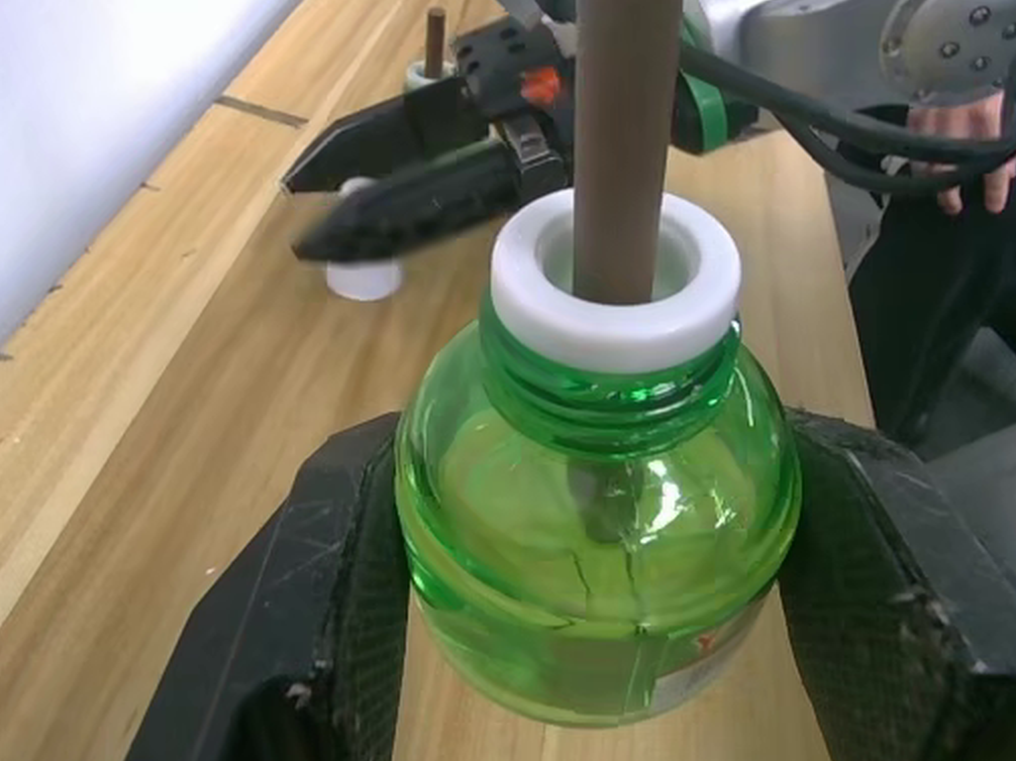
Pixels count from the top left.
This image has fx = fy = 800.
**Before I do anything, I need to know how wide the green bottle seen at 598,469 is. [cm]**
3.9 cm

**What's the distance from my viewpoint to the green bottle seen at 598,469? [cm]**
7.0 cm

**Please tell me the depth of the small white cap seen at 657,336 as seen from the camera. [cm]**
6.2 cm

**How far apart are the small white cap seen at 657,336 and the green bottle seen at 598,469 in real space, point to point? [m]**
0.015 m

